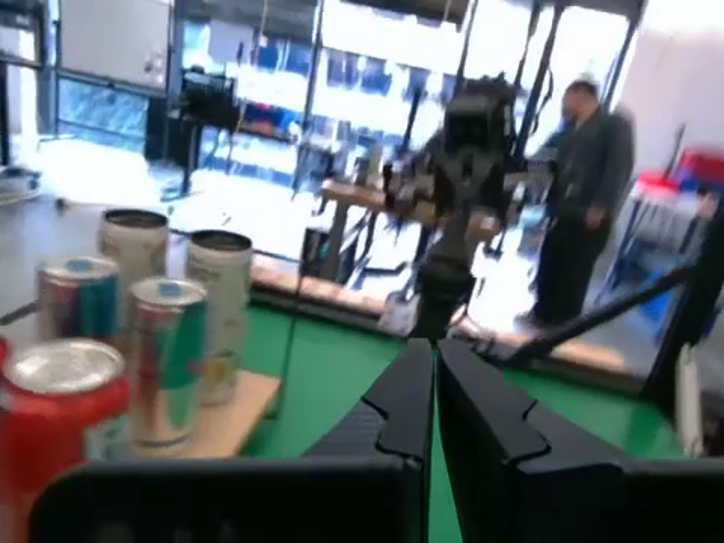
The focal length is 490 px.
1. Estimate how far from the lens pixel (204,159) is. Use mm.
4218mm
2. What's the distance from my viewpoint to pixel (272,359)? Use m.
0.663m
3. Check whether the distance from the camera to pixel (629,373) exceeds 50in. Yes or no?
no
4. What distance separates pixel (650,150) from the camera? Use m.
3.427m
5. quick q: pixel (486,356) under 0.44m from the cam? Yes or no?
no
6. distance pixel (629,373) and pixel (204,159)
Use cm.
403.6cm
